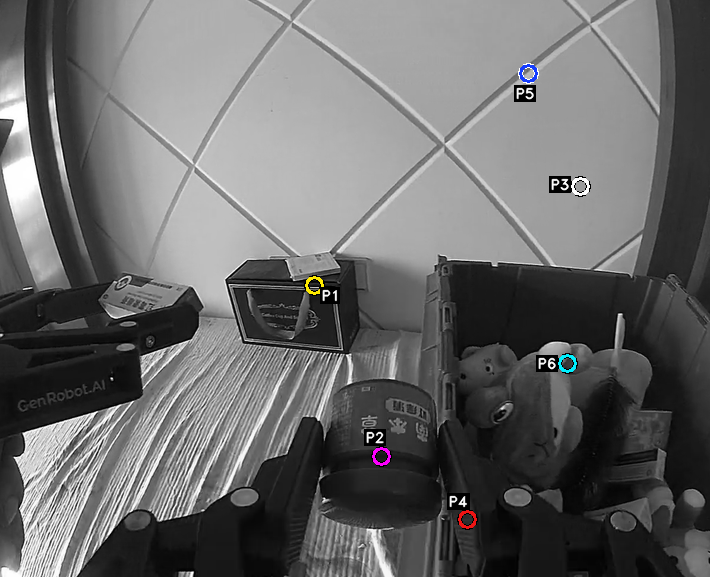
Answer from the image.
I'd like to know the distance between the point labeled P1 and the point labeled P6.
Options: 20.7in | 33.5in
20.7in
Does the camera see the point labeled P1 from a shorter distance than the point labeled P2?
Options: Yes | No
No
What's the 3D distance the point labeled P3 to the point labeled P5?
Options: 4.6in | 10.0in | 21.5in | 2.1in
10.0in
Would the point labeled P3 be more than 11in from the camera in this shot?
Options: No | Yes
Yes
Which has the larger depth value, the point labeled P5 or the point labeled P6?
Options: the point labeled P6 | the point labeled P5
the point labeled P5
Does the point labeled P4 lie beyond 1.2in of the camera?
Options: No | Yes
Yes
